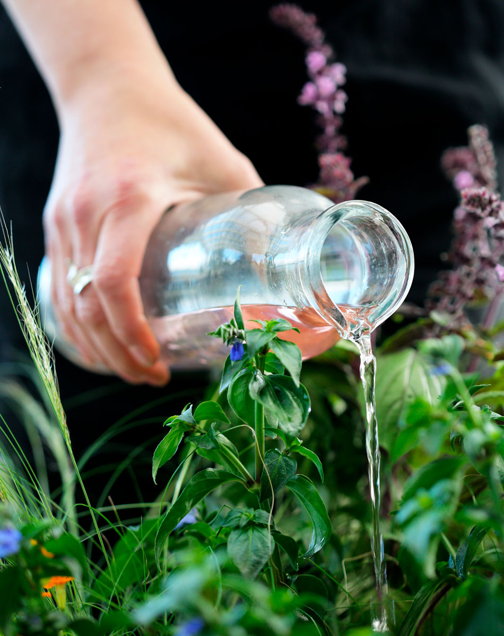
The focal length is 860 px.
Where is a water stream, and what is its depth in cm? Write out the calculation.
Location: (374, 477)
Edges: (366, 332), (382, 629)
Size in pixels = √((382 − 366)² + (629 − 332)²) = 297 px
Actual size ≈ 13.5 cm
Distance = focal length × actual size / size in pixels = 860 × 13.5 / 297 = 39.1 cm
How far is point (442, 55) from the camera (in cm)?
71.3
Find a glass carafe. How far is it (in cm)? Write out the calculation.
Location: (268, 270)
Edges: (41, 300), (410, 249)
Size in pixels = √((410 − 41)² + (300 − 249)²) = 373 px
Actual size ≈ 19.8 cm
Distance = focal length × actual size / size in pixels = 860 × 19.8 / 373 = 45.7 cm
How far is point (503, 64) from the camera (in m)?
0.75
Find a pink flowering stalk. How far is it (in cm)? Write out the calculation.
Location: (323, 103)
Edges: (296, 6), (346, 200)
Size in pixels = √((346 − 296)² + (200 − 6)²) = 200 px
Actual size ≈ 14.0 cm
Distance = focal length × actual size / size in pixels = 860 × 14.0 / 200 = 60.2 cm
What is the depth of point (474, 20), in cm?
72.1
